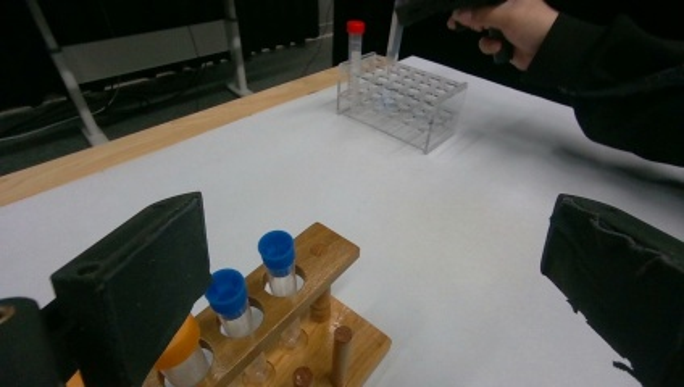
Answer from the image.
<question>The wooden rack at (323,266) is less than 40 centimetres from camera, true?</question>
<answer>yes</answer>
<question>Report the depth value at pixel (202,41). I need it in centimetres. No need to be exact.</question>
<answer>171 centimetres</answer>
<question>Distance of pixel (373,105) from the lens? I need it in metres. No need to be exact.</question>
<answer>0.47 metres</answer>
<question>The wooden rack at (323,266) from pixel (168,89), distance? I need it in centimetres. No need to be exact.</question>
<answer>211 centimetres</answer>
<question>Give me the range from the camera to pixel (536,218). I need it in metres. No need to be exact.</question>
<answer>0.36 metres</answer>
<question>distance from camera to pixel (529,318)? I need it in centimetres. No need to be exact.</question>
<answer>27 centimetres</answer>
